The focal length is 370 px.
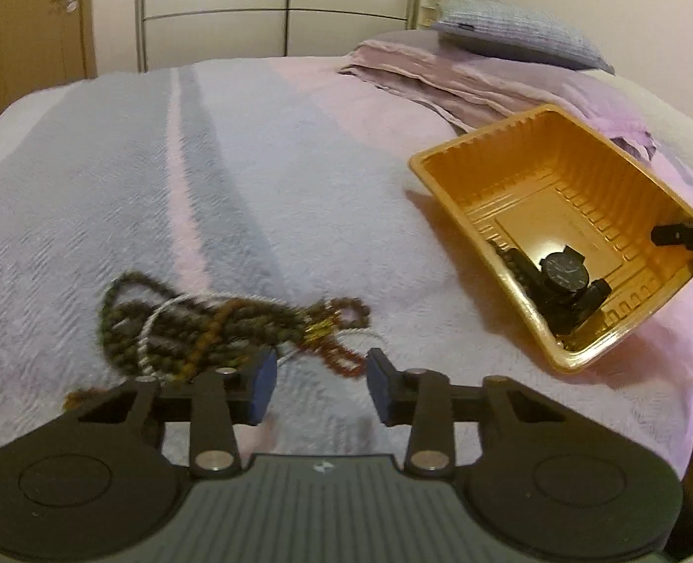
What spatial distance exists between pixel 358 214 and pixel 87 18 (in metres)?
2.059

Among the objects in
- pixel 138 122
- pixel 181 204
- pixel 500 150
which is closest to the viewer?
pixel 181 204

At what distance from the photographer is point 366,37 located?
6.678 feet

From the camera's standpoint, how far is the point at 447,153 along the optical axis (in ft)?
1.157

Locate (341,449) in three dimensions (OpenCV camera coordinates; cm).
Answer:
(-0.1, 7.8, 15.8)

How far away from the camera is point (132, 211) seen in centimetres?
28.0

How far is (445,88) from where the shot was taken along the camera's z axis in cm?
68.4

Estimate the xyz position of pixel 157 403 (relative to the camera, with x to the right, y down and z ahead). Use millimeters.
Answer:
(-47, 31, 80)

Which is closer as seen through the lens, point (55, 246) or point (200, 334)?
point (200, 334)

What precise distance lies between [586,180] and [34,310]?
512 mm

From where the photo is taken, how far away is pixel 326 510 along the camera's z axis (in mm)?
50

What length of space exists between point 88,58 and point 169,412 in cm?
217.8

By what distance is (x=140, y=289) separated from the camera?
0.216 metres

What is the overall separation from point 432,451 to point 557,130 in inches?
16.32

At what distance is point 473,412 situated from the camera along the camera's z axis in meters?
0.090

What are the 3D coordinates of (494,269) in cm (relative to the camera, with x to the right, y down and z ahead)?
(11.0, -0.8, 25.9)

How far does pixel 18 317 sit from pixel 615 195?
523 millimetres

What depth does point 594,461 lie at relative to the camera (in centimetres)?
5.3

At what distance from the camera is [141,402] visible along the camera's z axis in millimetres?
75

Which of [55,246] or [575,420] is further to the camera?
[55,246]

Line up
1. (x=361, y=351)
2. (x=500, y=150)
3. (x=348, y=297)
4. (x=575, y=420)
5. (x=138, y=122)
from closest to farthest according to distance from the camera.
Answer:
(x=575, y=420) < (x=361, y=351) < (x=348, y=297) < (x=500, y=150) < (x=138, y=122)

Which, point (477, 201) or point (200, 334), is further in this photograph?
point (477, 201)

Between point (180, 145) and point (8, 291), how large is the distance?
0.311 meters
